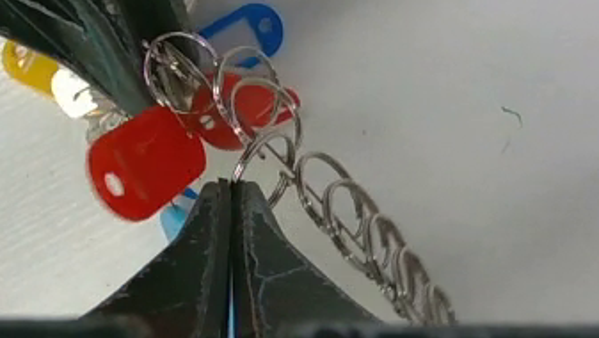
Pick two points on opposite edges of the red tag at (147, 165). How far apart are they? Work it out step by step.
True size ≈ 2.1 cm
Opposite edges: (116, 128), (173, 197)
Size in pixels = √((173 − 116)² + (197 − 128)²) = 89 px
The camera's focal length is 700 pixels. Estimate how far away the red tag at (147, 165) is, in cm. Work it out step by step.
Distance = focal length × true size ÷ size in pixels = 700 × 2.1 ÷ 89 = 16.5 cm
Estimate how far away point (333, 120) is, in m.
0.27
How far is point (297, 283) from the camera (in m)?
0.09
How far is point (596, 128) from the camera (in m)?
0.27
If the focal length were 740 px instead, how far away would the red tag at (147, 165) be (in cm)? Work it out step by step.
Distance = focal length × true size ÷ size in pixels = 740 × 2.1 ÷ 89 = 17.5 cm
